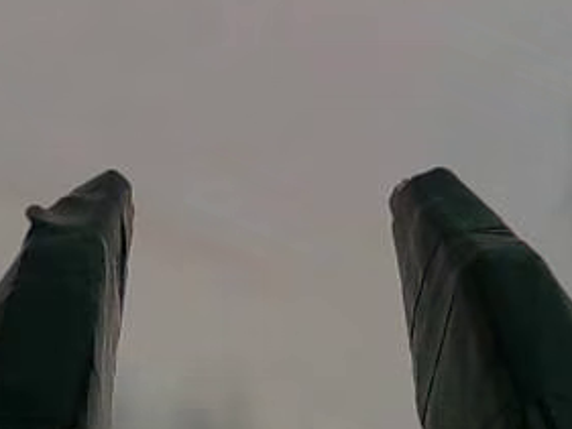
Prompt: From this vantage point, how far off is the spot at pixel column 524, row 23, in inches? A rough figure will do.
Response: 19 inches.

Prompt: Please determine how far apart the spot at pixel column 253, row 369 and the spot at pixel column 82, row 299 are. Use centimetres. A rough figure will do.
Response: 27 centimetres.

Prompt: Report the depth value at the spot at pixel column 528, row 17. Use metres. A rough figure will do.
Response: 0.49 metres.

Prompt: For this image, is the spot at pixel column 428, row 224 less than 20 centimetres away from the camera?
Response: Yep.

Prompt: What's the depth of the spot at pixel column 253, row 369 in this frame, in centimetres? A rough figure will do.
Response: 34 centimetres.

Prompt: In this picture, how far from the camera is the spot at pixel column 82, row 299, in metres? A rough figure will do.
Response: 0.07 metres.

